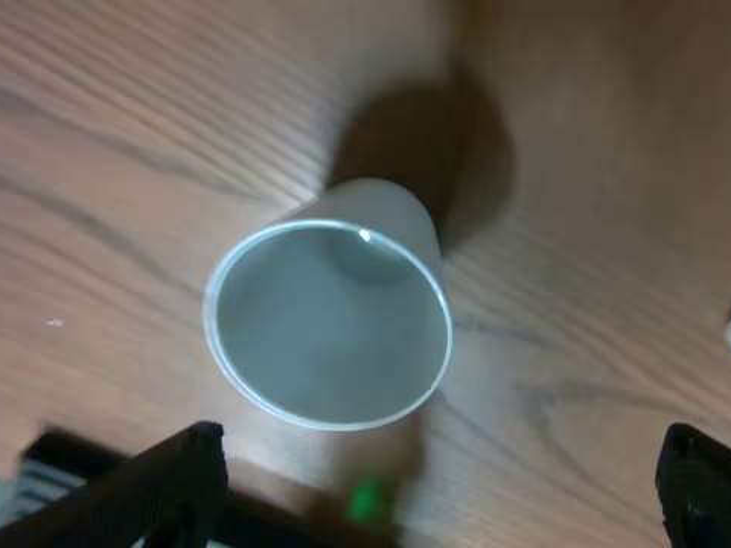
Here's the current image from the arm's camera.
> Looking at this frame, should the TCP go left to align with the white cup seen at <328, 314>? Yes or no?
Yes.
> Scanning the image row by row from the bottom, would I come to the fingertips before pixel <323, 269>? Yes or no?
Yes.
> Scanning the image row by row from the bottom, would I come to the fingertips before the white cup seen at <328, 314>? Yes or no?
Yes.
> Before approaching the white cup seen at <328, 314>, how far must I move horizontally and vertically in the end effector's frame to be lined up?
Left by 4.5 cm, then down by 3.7 cm.
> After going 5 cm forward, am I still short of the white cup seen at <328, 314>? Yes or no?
Yes.
